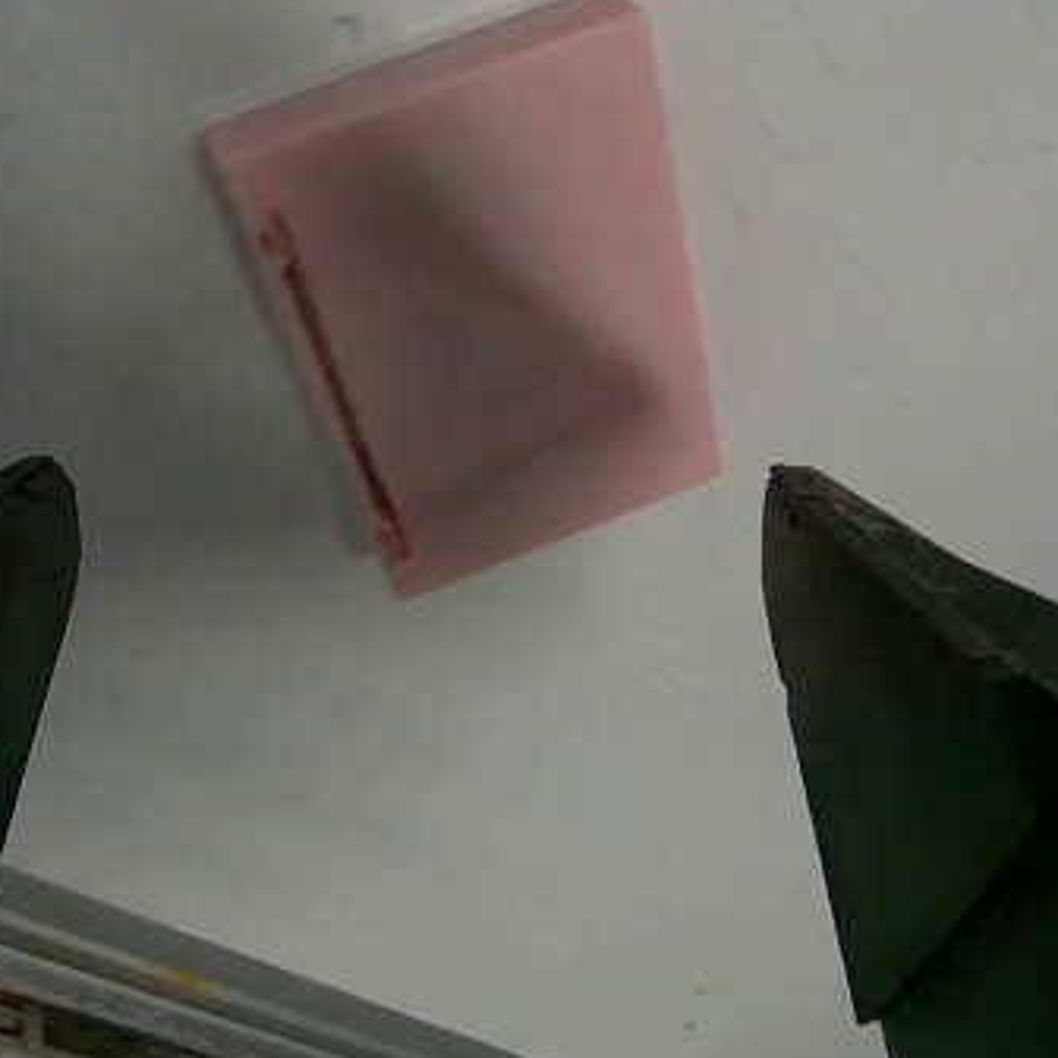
Input: Width of the flat pink square please.
a) 8.5 cm b) 5.2 cm c) 13.7 cm d) 3.2 cm
Output: b) 5.2 cm
